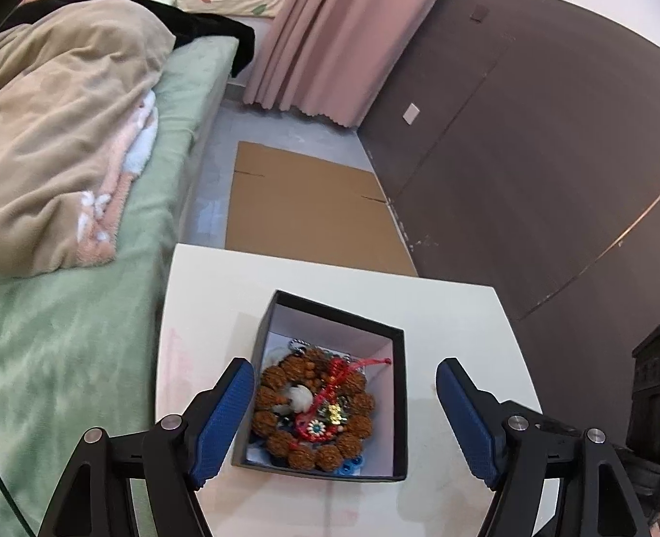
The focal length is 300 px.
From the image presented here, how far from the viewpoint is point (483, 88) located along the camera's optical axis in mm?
830

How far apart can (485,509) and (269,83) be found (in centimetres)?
164.4

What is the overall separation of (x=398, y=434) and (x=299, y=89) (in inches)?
63.13

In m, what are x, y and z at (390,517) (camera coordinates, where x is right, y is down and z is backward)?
(0.046, 0.199, -0.174)

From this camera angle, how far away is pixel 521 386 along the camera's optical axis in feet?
1.039

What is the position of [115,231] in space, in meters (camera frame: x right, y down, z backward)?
(-0.206, -0.037, -0.231)

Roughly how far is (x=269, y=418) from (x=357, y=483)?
3.64 inches

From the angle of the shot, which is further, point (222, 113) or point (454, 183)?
point (222, 113)

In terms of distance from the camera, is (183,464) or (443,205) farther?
(443,205)

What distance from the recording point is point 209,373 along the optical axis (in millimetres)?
199

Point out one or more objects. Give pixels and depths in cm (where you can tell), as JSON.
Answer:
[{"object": "black box", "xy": [401, 381], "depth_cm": 20.0}, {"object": "white table", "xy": [341, 516], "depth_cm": 16.4}, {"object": "green-sheeted bed", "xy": [74, 333]}]

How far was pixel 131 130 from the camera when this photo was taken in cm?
29.5

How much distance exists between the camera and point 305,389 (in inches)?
7.65

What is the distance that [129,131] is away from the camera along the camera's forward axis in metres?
0.289

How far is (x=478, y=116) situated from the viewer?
861mm

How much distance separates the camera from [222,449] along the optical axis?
0.074m

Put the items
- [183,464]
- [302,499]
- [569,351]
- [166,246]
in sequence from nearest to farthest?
[183,464] → [302,499] → [166,246] → [569,351]

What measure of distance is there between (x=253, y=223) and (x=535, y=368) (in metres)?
0.931
